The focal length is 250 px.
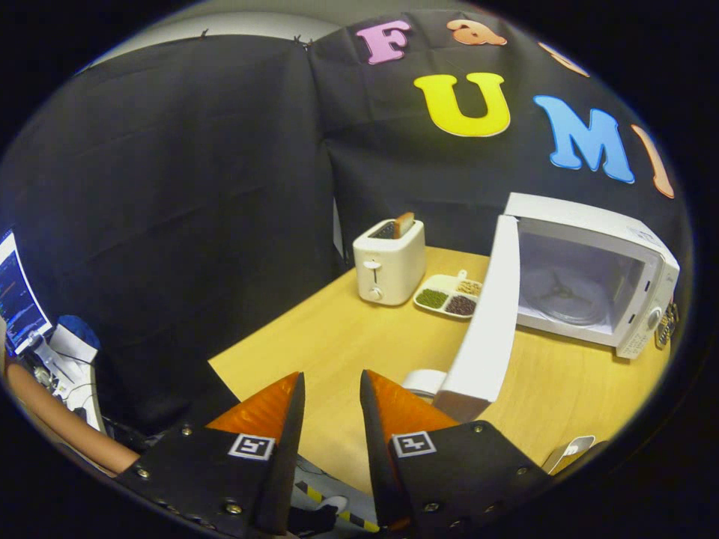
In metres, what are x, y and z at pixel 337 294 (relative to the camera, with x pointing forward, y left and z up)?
(0.618, 0.055, -0.073)

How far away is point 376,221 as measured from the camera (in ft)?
3.315

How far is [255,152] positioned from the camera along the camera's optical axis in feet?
2.302

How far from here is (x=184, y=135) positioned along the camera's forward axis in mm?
492

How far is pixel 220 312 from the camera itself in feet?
2.443

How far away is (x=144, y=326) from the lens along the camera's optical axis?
52.6 cm

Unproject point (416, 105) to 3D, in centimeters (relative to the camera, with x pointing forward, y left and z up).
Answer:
(66.6, -22.2, 66.9)

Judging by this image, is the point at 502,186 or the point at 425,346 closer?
the point at 425,346

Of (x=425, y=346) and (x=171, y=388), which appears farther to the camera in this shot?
(x=171, y=388)

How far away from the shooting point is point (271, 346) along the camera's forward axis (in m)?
0.448

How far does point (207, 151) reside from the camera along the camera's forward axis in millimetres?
575

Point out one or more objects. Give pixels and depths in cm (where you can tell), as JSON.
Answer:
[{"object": "white two-slot toaster", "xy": [389, 262], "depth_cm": 49.6}, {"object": "pale wooden counter", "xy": [371, 337], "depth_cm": 46.0}, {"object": "clear glass turntable", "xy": [562, 299]}, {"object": "white boxy microwave", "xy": [596, 277]}]

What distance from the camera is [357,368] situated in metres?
0.385

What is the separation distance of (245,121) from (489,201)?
2.871 ft

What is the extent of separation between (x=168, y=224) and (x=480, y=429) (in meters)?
0.801

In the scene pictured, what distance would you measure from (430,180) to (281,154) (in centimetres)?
54.6

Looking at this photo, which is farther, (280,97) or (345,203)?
(345,203)

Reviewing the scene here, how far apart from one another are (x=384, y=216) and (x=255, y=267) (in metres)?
0.552
